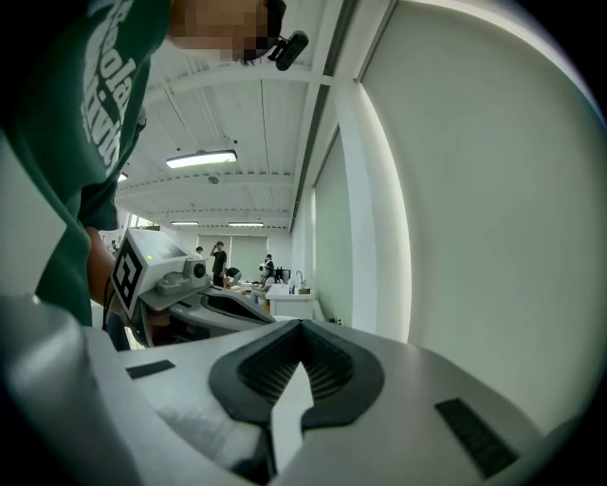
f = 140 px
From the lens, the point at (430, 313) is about 396 mm away.
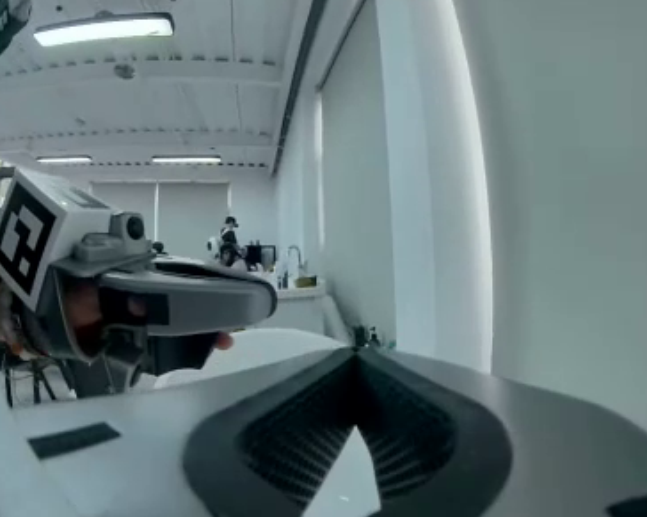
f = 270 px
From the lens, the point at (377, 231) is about 1232 mm away.
